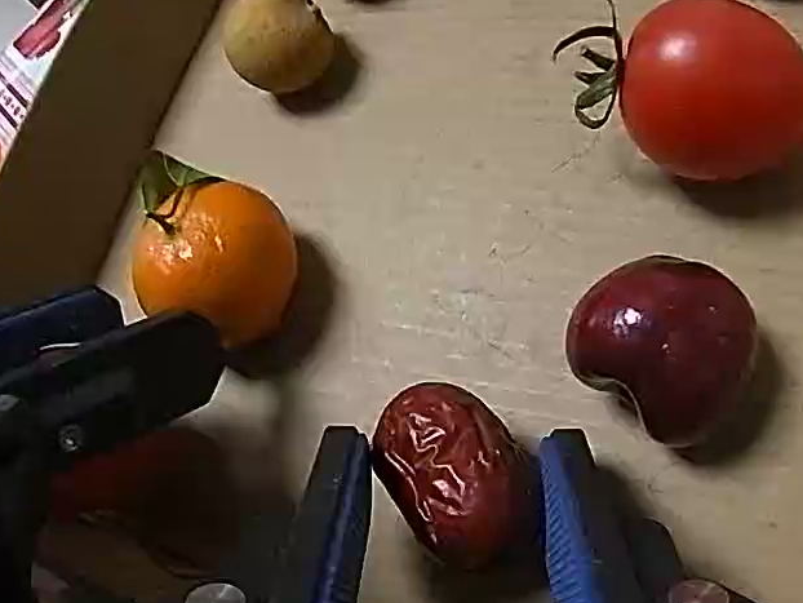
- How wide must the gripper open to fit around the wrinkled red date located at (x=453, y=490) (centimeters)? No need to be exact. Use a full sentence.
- The real width of the wrinkled red date located at (x=453, y=490) is roughly 2 centimeters.
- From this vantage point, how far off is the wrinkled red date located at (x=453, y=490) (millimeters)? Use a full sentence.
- The camera sees the wrinkled red date located at (x=453, y=490) at a depth of 112 millimeters.
